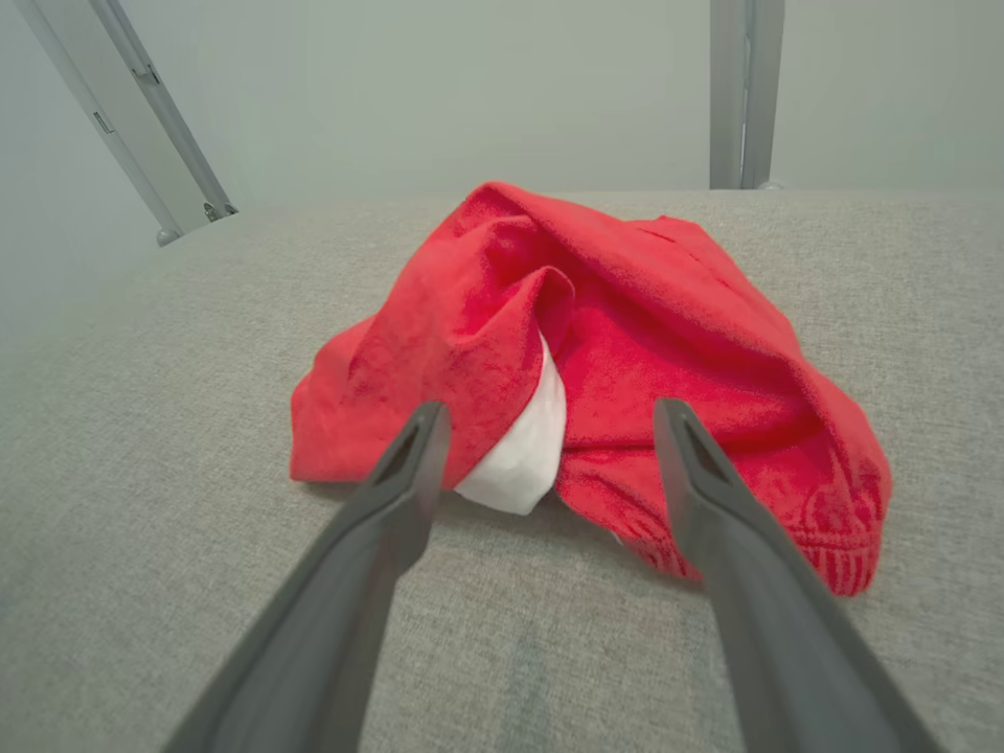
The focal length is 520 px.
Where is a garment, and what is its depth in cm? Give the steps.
Position in the image: (567, 315)
Edge pixels: (368, 319), (880, 448)
Apparent size = sqrt((880 - 368)**2 + (448 - 319)**2) = 528 px
Actual size ~ 15.5 cm
Depth = focal length * actual size / apparent size = 520 * 15.5 / 528 = 15.3 cm
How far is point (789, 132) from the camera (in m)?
0.584
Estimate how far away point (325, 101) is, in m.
0.794
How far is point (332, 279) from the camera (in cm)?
34.7
